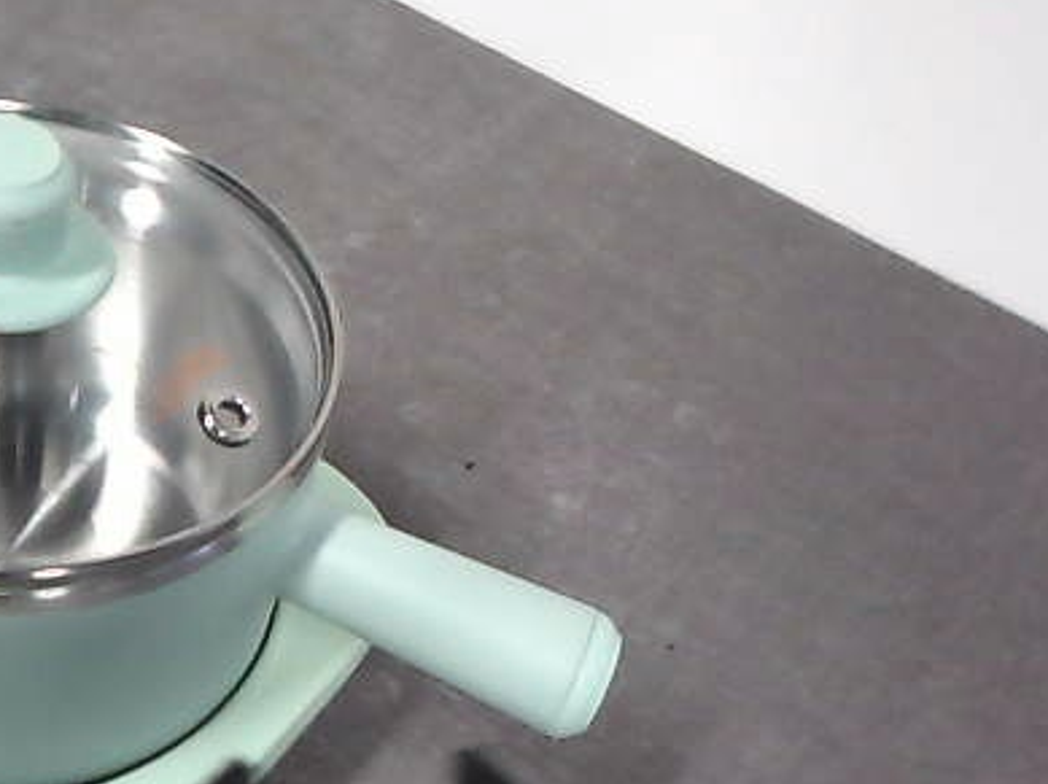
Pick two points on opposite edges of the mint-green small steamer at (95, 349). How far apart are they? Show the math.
Actual size ≈ 16.8 cm
Edges: (69, 114), (141, 759)
Apparent size = √((141 − 69)² + (759 − 114)²) = 649 px
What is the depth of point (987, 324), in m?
0.609
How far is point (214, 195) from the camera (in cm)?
31.0
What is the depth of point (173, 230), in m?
0.303
